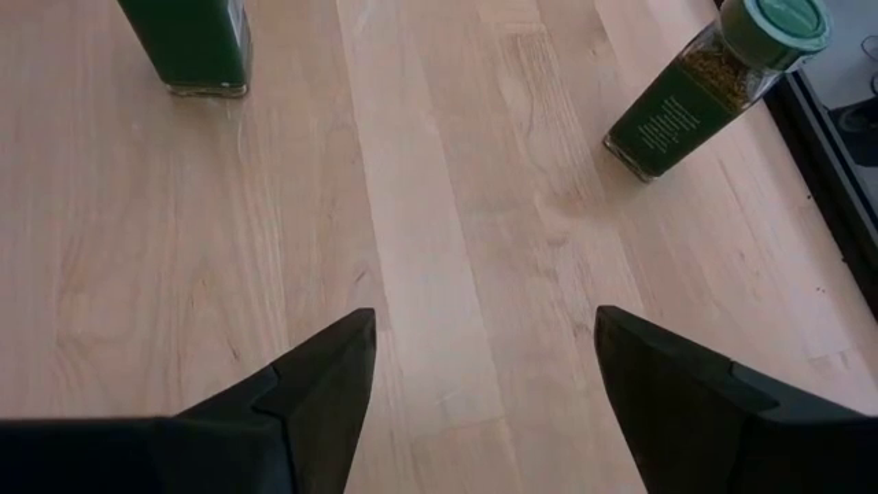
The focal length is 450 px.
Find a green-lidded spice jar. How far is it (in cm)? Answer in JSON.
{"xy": [766, 34], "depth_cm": 18.1}
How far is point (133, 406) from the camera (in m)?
0.183
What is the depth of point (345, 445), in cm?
8.6
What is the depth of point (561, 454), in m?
0.210
